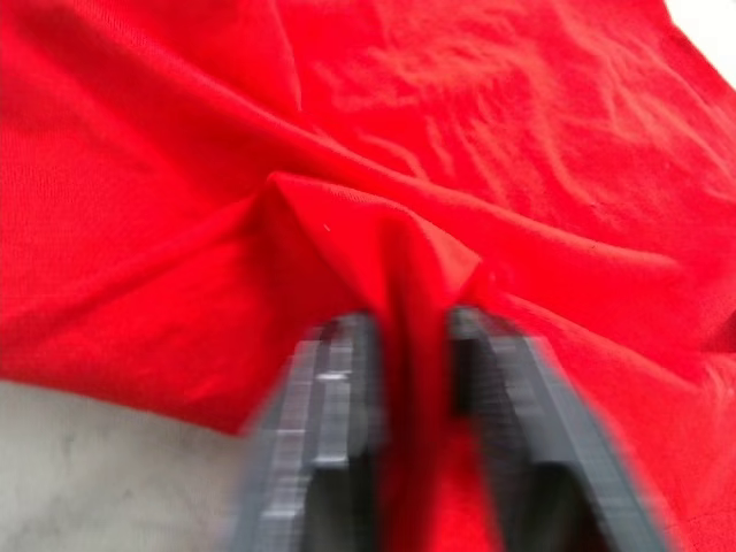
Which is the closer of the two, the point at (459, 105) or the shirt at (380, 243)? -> The shirt at (380, 243) is nearer.
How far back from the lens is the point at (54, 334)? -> About 83 mm from the camera.
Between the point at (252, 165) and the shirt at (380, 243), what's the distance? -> Looks like 38 mm.
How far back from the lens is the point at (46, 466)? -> That's 84 mm.
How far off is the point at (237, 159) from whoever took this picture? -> Looks like 106 mm.
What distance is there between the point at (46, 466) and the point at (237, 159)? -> Around 74 mm.
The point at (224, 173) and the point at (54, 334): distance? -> Close to 49 mm.
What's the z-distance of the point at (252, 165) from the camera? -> 107 mm.
